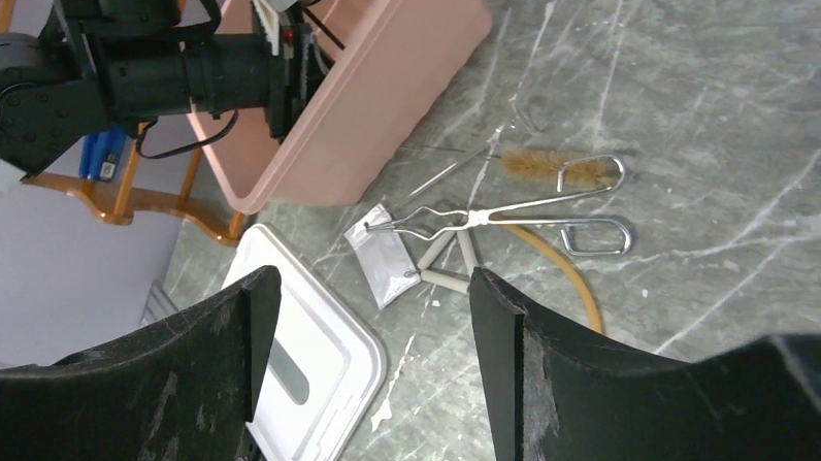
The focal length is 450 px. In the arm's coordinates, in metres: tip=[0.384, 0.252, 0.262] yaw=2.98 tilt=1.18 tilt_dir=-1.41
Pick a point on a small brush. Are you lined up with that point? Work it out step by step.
Small brush: pixel (527, 164)
Where the gripper would land if lowered vertically: (585, 297)
Gap right in the picture ≈ -0.038 m
Gap up in the picture ≈ 0.112 m
Picture right, in the arm's axes = (cos(yaw), sin(yaw)) = (cos(2.98), sin(2.98)) = (-0.987, 0.161)
Picture up, in the arm's axes = (-sin(yaw), cos(yaw)) = (-0.161, -0.987)
Move = gap right * picture right + gap up * picture up = -0.038 * (-0.987, 0.161) + 0.112 * (-0.161, -0.987) = (0.019, -0.117) m
Target = tip + move = (0.384, 0.252) + (0.019, -0.117) = (0.403, 0.135) m
Distance to move = sqrt(0.019^2 + (-0.117)^2) = 0.119 m
Lined up (within 0.02 m)? 0.119 >= 0.02, so no
